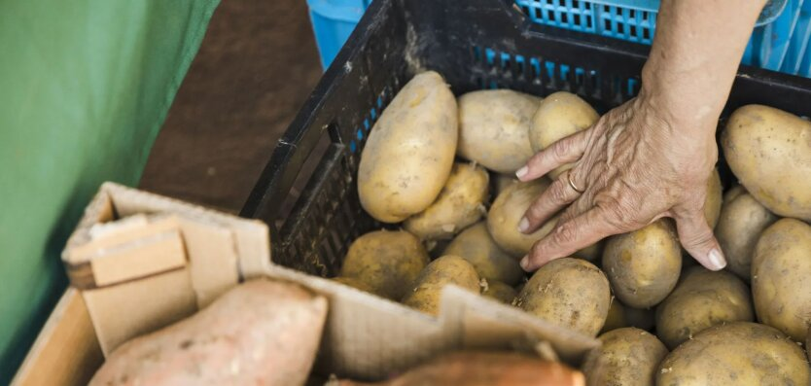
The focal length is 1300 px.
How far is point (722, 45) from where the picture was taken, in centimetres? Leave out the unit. 84.7
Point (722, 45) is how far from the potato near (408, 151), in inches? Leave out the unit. 10.3
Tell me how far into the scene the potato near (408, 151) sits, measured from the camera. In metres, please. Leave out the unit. 0.998
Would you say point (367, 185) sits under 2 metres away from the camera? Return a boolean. true
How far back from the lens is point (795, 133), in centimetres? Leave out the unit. 92.3
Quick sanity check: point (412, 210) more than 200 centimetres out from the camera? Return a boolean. false
